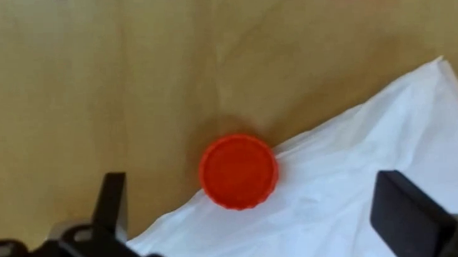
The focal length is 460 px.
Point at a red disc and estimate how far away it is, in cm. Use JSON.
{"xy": [239, 171], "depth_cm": 18.7}
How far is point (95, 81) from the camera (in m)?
0.178
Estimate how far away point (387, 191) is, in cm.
14.9
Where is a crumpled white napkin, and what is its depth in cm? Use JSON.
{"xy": [327, 233], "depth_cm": 20.6}
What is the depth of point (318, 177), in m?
0.195
